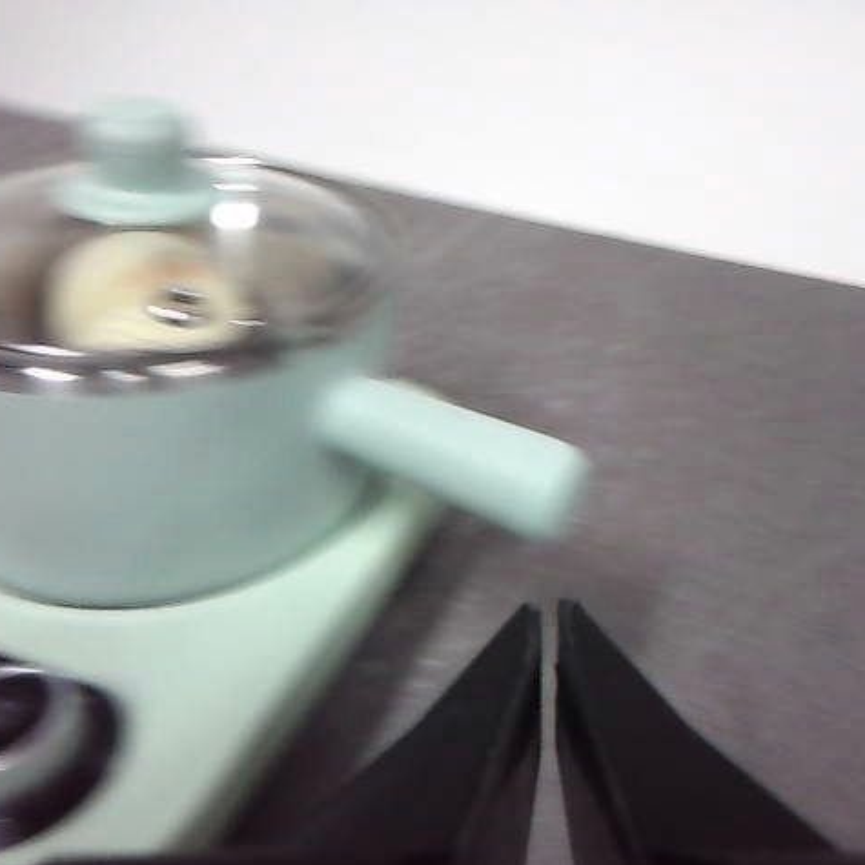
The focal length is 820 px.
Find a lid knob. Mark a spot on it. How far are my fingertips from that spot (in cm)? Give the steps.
Where the fingertips would meet: at (551, 631), depth ≈ 12.3 cm
Lid knob: at (139, 181), depth ≈ 24.9 cm
Ahead = object depth − fingertip depth = 24.9 − 12.3 = 12.6 cm
Right of the fingertips ≈ -12.3 cm
Down from the fingertips ≈ -10.6 cm
Straight-line distance = √(ahead² + right² + down²) = √(12.6² + (-12.3)² + (-10.6)²) = 20.6 cm
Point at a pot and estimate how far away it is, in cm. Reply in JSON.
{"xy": [175, 414], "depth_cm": 22.5}
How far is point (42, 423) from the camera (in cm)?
21.6
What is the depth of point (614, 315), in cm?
59.4
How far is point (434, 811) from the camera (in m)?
0.07
